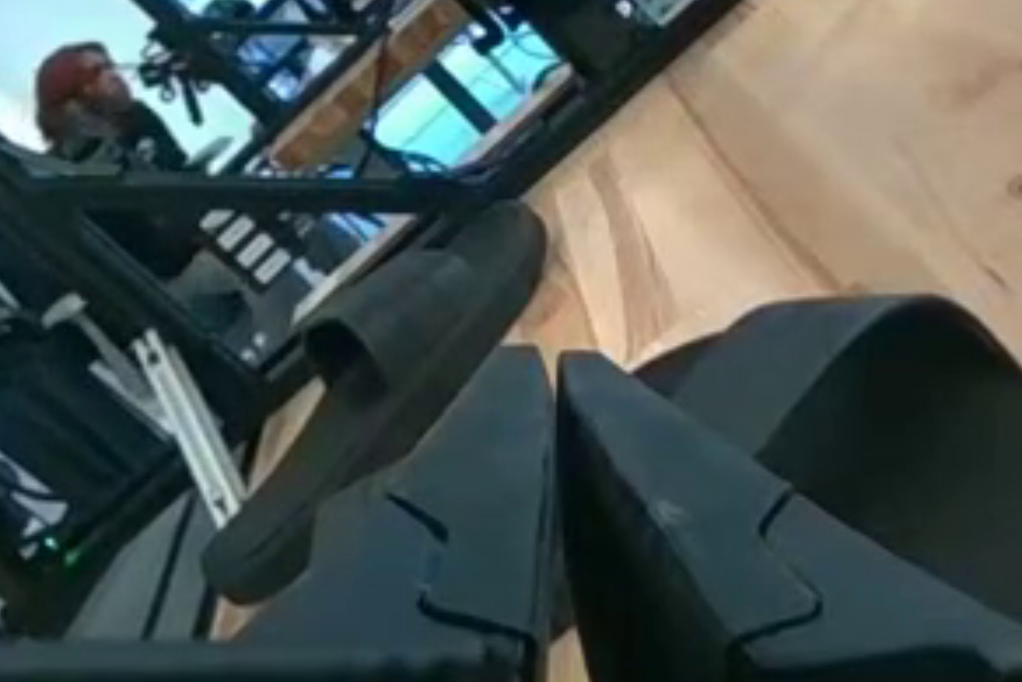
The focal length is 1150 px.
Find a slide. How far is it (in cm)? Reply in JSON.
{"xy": [400, 334], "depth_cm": 60.3}
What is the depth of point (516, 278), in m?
0.63
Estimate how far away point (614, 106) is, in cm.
76.3
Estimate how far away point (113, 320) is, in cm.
80.1
